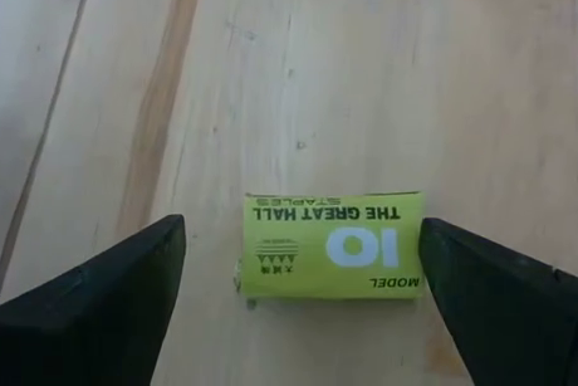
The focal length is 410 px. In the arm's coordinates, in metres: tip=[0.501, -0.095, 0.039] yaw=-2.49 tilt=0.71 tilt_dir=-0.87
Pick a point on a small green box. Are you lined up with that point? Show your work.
Small green box: at (331, 247)
Spot straight below the gripper: (303, 233)
Error right in the picture ≈ 0.007 m
Error up in the picture ≈ -0.004 m
Picture right, in the arm's axes = (cos(yaw), sin(yaw)) = (cos(-2.49), sin(-2.49)) = (-0.795, -0.606)
Picture up, in the arm's axes = (-sin(yaw), cos(yaw)) = (0.606, -0.795)
Move = error right * picture right + error up * picture up = 0.007 * (-0.795, -0.606) + (-0.004) * (0.606, -0.795) = (-0.008, -0.001) m
Goal = tip + move = (0.501, -0.095) + (-0.008, -0.001) = (0.493, -0.096) m
Distance to move = sqrt((-0.008)^2 + (-0.001)^2) = 0.008 m
Lined up (within 0.02 m)? 0.008 < 0.02, so yes
